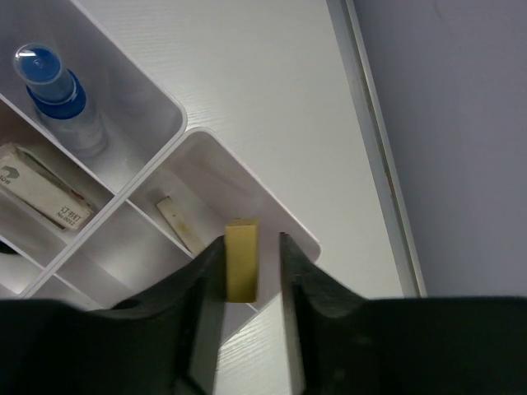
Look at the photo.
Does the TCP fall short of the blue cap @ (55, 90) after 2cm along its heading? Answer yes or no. yes
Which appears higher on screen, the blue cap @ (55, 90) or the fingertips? In the image, the blue cap @ (55, 90) appears higher than the fingertips.
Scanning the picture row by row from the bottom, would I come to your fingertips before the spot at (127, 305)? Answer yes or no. No.
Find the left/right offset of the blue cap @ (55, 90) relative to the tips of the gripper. Best guess: 8.5cm to the left.
